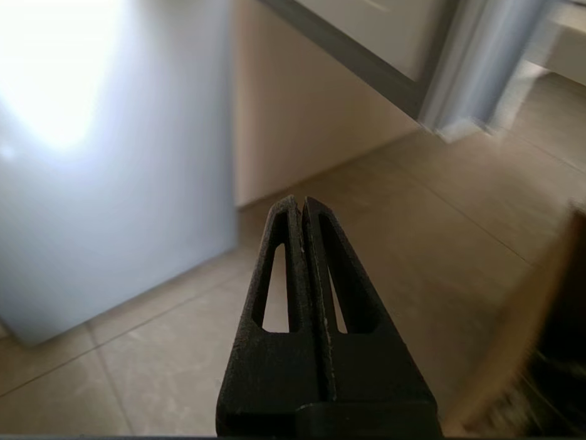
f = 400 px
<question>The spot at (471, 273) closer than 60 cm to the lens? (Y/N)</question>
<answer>N</answer>
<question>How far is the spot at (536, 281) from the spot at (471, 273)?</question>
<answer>approximately 34.1 cm</answer>
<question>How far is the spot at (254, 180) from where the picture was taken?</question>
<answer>approximately 116.4 cm</answer>
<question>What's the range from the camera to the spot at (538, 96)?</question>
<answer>approximately 191.0 cm</answer>
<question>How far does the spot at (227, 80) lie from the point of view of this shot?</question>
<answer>approximately 80.0 cm</answer>
